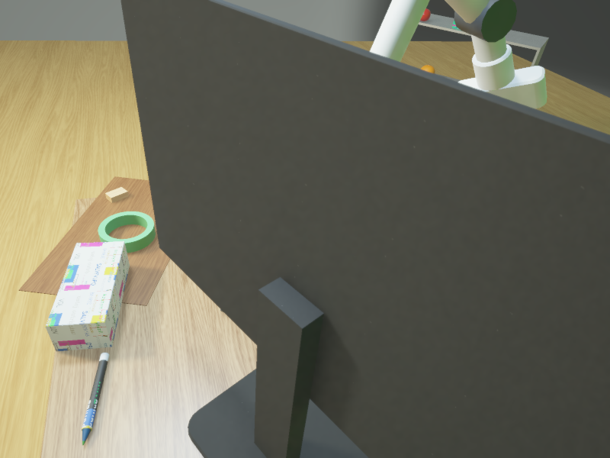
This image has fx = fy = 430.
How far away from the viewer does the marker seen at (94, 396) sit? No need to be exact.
That's 57 cm.
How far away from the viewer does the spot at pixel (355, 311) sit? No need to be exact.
That's 33 cm.
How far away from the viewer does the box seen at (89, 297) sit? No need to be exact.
That's 64 cm.
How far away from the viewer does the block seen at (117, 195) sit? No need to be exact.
That's 92 cm.
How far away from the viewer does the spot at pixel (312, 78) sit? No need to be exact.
That's 27 cm.
